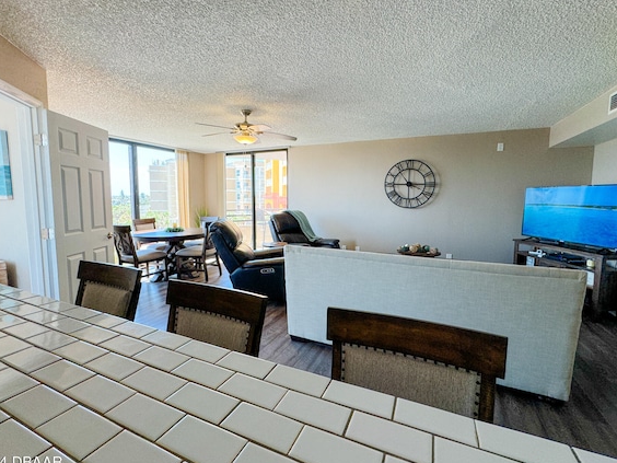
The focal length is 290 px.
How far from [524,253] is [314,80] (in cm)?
366

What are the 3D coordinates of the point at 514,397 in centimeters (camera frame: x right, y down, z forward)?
(133, 107, 187)

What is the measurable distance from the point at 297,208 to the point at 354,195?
127cm

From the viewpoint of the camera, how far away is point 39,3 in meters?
1.62

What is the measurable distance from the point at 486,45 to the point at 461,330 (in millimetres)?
2181

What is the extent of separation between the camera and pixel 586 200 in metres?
3.28

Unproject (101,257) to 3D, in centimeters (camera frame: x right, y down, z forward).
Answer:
(-208, 26, 291)

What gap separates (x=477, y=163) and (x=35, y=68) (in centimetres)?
551

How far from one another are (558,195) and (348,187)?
3139mm

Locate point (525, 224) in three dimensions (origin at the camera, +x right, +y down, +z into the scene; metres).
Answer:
(3.20, -0.11, 4.18)

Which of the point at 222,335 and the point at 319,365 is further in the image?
the point at 319,365

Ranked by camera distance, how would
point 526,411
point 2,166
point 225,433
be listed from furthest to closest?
point 2,166, point 526,411, point 225,433

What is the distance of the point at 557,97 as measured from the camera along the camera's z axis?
2.98m

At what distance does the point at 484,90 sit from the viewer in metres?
2.82

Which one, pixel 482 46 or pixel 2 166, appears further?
pixel 2 166

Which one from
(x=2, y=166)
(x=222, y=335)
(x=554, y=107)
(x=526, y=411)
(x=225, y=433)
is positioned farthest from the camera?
(x=554, y=107)

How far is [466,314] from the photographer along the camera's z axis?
1864 mm

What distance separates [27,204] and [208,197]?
459cm

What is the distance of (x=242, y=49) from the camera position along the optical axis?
2123 mm

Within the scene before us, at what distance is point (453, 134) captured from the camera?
4.68 meters

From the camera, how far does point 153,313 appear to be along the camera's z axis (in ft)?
10.5

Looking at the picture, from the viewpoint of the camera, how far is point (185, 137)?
506 centimetres

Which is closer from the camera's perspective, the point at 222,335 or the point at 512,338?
the point at 222,335
